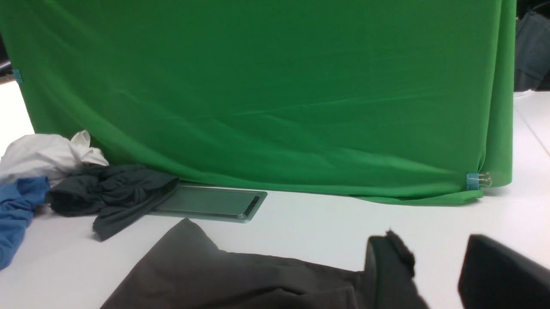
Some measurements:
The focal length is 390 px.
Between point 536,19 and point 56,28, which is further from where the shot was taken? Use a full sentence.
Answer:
In terms of distance to the camera, between point 56,28 and point 536,19 the larger belongs to point 536,19.
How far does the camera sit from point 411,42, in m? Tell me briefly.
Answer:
The photo places point 411,42 at a depth of 0.589 meters.
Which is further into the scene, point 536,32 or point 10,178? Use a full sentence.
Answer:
In this photo, of point 536,32 and point 10,178, the more distant one is point 536,32.
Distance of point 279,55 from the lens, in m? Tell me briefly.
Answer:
Looking through the camera, point 279,55 is about 0.662 meters away.
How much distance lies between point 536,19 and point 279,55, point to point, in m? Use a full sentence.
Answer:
The real-world distance between point 536,19 and point 279,55 is approximately 0.931 meters.
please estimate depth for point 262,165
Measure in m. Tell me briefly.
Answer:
Point 262,165 is at a depth of 0.799 meters.
